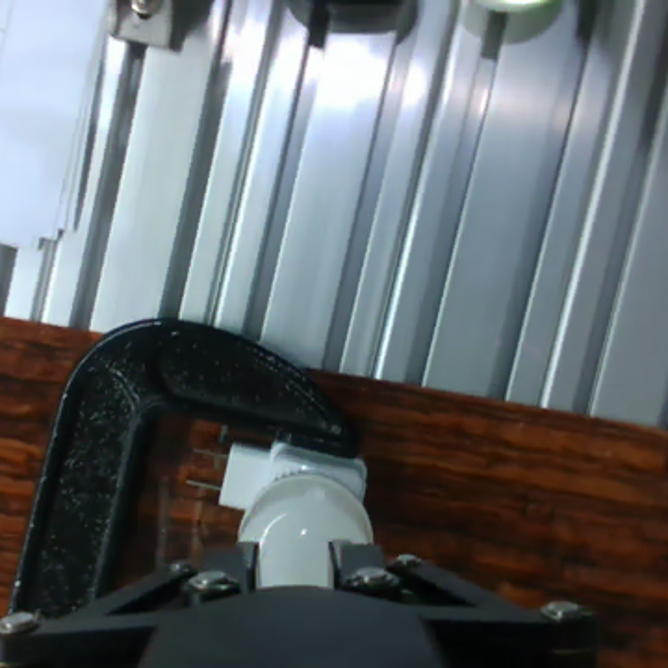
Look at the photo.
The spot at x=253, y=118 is 0 centimeters above the tabletop.
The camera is 39 centimeters above the tabletop.
